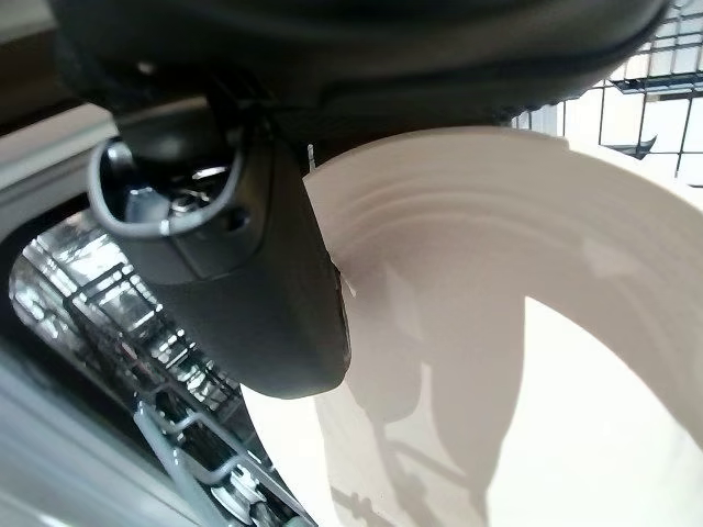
Let me know the depth of the spot at (644, 248). Measure in m.
Answer:
0.081 m
Is the spot at (508, 495) more in the foreground than the spot at (681, 463)? Yes or no?
Answer:
no
Estimate the real-world distance between the spot at (681, 463) and the spot at (603, 425). Measure in m.
Answer:
0.021 m
Need to know the nearer one: the spot at (51, 458) or the spot at (226, 340).
Answer:
the spot at (226, 340)
dist the spot at (226, 340) to the spot at (51, 458) (m)?
Answer:
0.113 m
